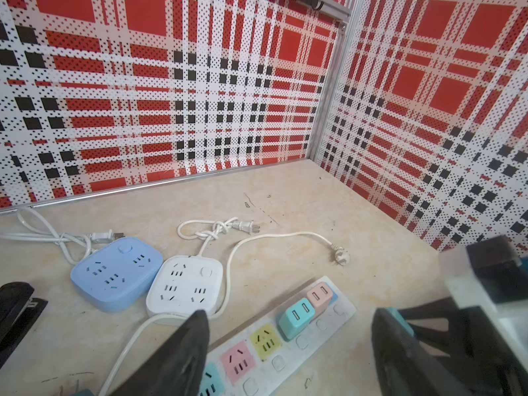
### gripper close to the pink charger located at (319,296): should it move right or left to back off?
left

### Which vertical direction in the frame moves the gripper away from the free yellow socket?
up

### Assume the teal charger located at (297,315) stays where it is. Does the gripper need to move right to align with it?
yes

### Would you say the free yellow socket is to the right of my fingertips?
no

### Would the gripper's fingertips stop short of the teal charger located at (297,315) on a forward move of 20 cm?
no

